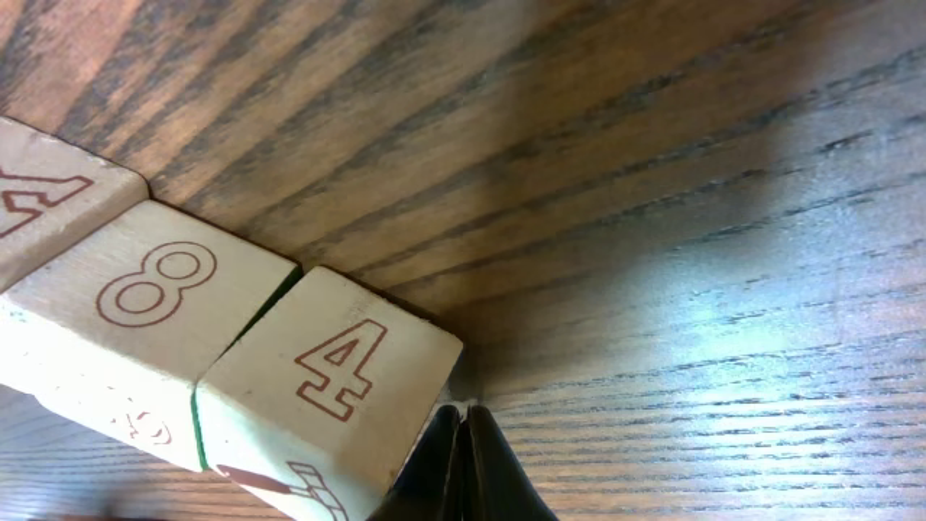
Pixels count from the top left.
How much lateral travel brings the tool tip in line with the pale-wood block at pixel 68,190 (mm)? Digits only. Positive means right. Answer: -66
i need the depth for the pale-wood block at pixel 68,190
I need it in mm. Digits only. Answer: 79
how far up or down should you move the gripper, in its own frame, to line up on the pale-wood block at pixel 68,190 (mm)? Digits only. Count down as positive. Answer: -49
